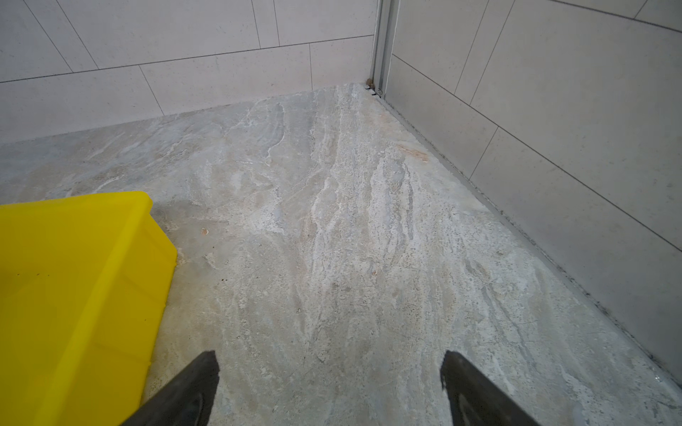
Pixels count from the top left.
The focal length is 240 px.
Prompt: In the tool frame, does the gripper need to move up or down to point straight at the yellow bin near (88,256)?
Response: down

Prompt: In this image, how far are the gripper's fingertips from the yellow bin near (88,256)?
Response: 27.1 centimeters

